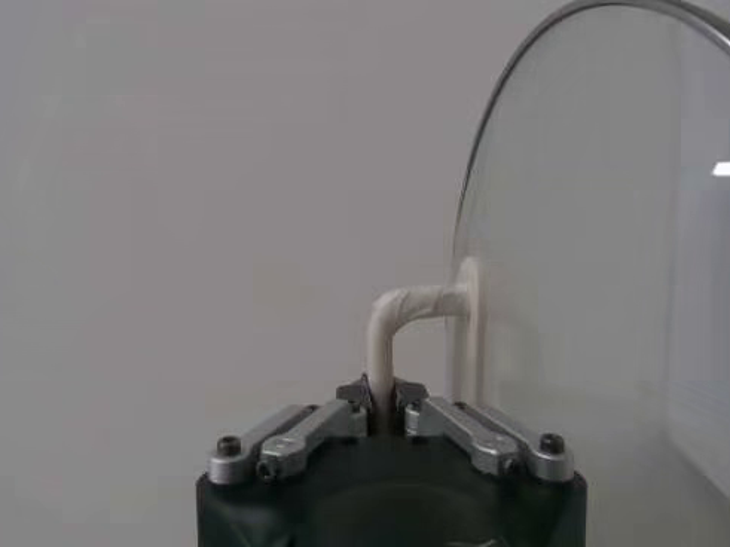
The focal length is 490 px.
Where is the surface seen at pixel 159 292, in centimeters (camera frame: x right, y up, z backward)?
(-24.2, -2.2, -56.9)

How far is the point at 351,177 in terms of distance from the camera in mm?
537

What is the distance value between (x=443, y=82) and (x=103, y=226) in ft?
1.373

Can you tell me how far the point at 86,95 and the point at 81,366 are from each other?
1.053 feet

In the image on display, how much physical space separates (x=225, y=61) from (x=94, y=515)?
0.586m

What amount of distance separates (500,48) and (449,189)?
5.98 inches

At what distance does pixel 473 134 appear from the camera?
523mm

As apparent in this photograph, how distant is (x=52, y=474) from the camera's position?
0.612 meters

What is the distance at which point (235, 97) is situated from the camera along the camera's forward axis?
531mm

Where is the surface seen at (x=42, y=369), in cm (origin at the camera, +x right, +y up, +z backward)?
(-40.2, -11.9, -59.2)

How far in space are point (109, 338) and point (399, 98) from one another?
0.440 metres

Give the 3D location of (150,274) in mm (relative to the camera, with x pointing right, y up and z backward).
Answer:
(-252, -1, -567)

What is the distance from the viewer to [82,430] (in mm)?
601

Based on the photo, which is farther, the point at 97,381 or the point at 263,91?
the point at 97,381

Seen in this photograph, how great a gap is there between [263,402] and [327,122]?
13.02 inches

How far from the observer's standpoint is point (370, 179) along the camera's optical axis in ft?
1.758

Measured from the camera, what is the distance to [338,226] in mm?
545

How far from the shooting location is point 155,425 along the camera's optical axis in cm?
59.4

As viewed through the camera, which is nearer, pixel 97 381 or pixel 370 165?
pixel 370 165

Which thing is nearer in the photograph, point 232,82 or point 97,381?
point 232,82

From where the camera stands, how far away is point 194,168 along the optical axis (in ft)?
1.790
